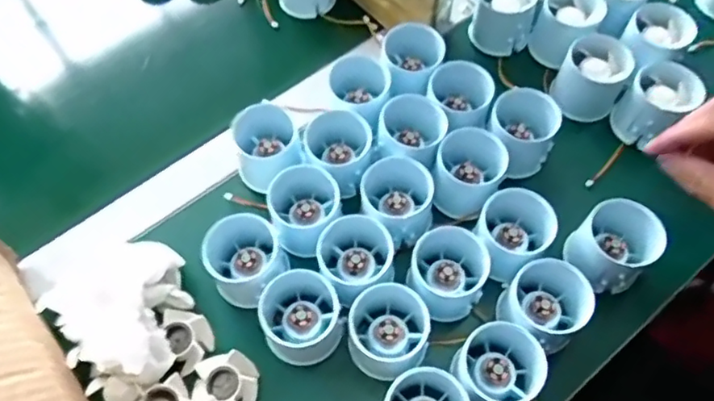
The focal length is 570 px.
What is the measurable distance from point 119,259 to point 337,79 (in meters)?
0.231

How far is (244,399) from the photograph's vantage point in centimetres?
38.5

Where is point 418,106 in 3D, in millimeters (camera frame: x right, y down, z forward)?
(49, -75, 458)

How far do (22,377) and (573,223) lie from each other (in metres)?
0.410

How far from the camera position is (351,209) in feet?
1.523

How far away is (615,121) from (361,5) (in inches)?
10.14

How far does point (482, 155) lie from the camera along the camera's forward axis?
45.3 centimetres

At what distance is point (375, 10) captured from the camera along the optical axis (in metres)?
0.542

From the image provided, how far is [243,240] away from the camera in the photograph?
0.439 meters

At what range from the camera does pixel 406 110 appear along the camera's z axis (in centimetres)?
46.5

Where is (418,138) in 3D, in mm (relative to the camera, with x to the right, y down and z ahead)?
(49, -49, 457)

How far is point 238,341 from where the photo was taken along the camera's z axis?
41.5cm

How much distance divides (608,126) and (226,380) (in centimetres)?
37.4

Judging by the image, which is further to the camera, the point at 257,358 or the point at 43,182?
the point at 43,182

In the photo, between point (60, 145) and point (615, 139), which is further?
point (60, 145)

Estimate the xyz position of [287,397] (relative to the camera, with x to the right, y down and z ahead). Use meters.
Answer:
(-0.048, 0.135, 0.394)

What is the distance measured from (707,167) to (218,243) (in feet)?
1.102

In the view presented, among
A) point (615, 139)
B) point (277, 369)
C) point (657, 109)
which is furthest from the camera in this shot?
point (615, 139)

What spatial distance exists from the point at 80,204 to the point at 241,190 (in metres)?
0.637

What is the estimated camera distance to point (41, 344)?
1.221 ft

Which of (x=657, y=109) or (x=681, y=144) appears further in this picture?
(x=657, y=109)

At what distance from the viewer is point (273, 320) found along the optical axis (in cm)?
41.9

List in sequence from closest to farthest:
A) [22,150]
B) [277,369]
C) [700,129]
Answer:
[700,129]
[277,369]
[22,150]
